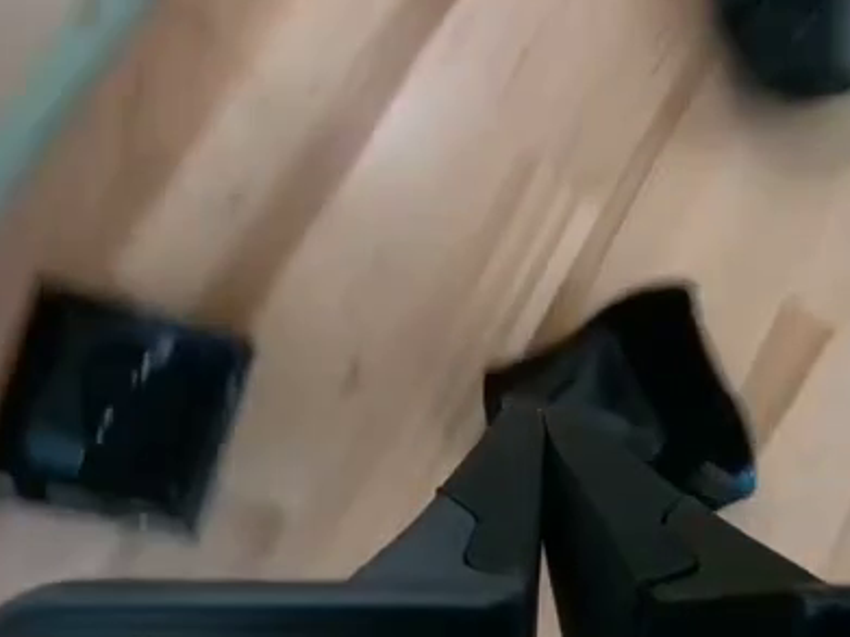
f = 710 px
Along where the gripper points, the separation between its tips and the small square plate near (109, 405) is 8 cm.
The left-right offset of the small square plate with respect to the end effector is 12 cm to the left.
